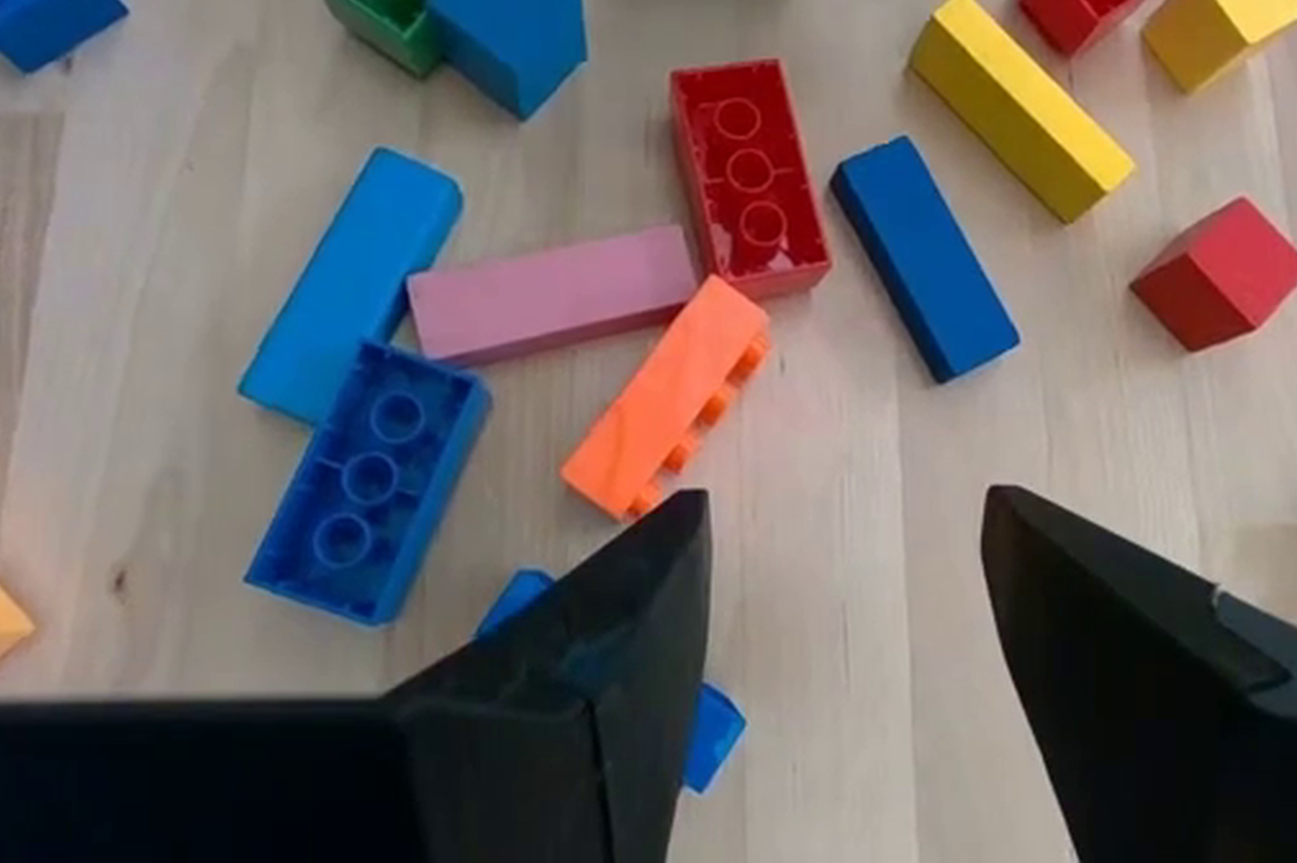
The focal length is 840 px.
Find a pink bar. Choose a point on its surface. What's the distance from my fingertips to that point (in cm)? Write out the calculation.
Where the fingertips would meet: at (841, 542), depth: about 10.9 cm
Pink bar: at (499, 309), depth: about 22.2 cm
Ahead = object depth - fingertip depth = 22.2 - 10.9 = 11.3 cm
Right of the fingertips: about -8.0 cm
Down from the fingertips: about -4.3 cm
Distance = sqrt(ahead^2 + right^2 + down^2) = sqrt(11.3^2 + (-8.0)^2 + (-4.3)^2) = 14.5 cm
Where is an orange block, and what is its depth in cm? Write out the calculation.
Location: (710, 350)
Edges: (596, 502), (747, 301)
Apparent size = sqrt((747 - 596)^2 + (502 - 301)^2) = 251 px
Real size: about 6.3 cm
Distance = focal length * real size / apparent size = 840 * 6.3 / 251 = 21.1 cm
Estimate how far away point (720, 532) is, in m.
0.232
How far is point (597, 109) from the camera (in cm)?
25.2
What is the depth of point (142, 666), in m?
0.205
